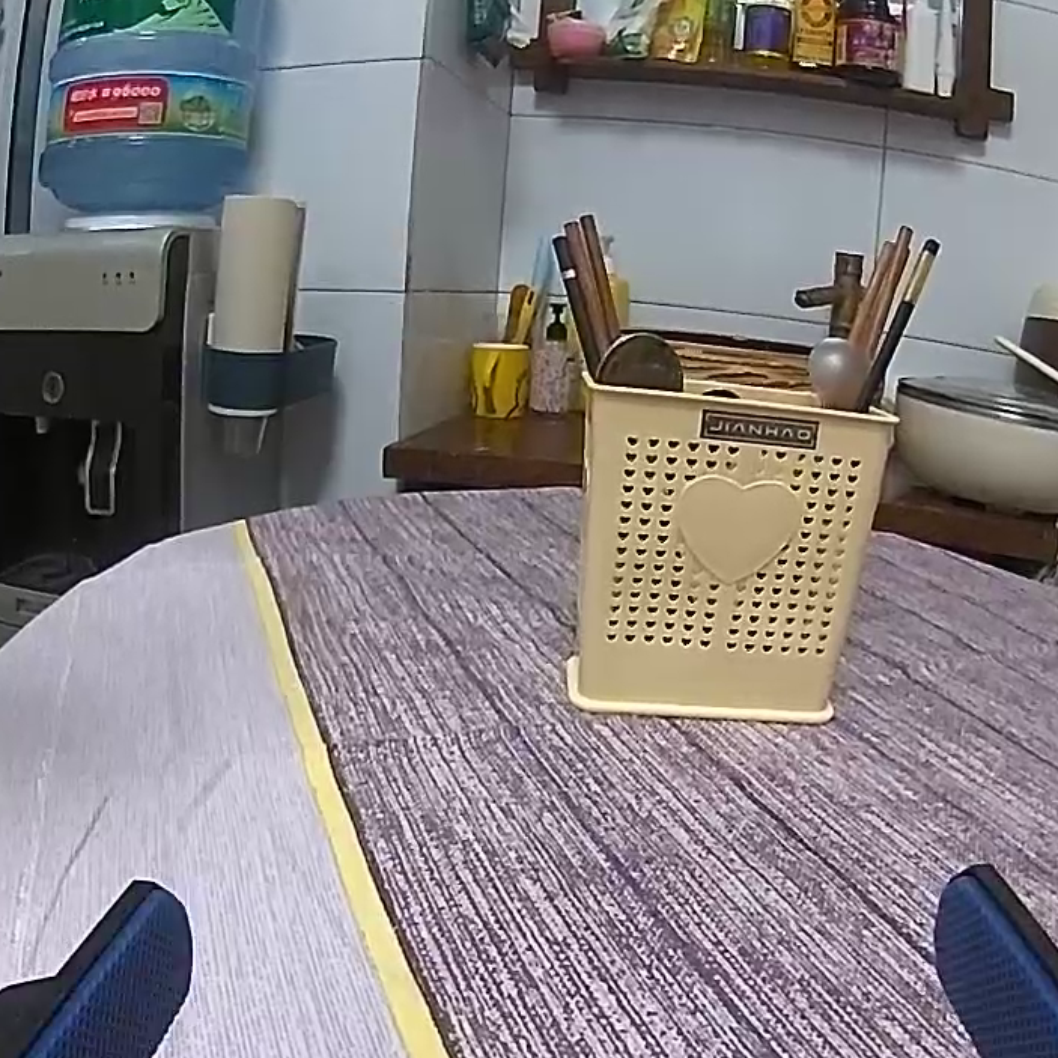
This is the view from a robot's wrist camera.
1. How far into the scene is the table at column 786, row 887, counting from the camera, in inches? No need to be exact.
12 inches
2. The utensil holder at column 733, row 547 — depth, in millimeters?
411 millimeters
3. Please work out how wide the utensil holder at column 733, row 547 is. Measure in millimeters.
132 millimeters
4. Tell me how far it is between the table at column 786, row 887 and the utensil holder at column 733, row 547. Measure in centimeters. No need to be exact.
16 centimeters
